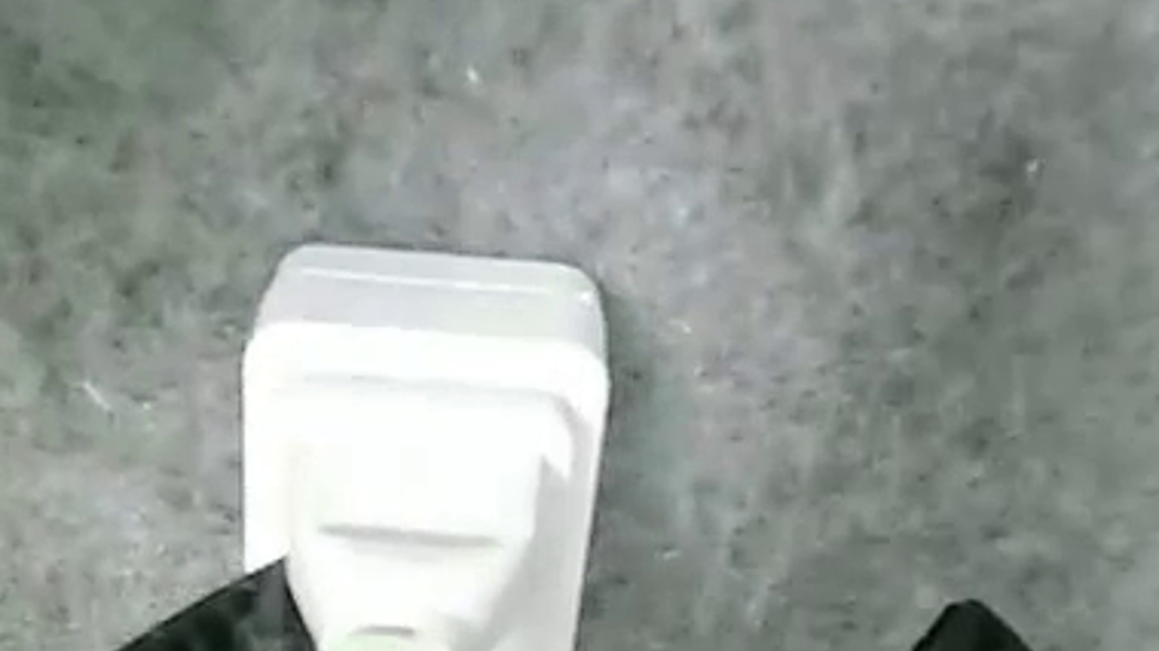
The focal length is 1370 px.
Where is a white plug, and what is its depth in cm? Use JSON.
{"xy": [423, 389], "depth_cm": 11.0}
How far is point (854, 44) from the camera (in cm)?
11.2
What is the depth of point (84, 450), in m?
0.133
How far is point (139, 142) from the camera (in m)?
0.119
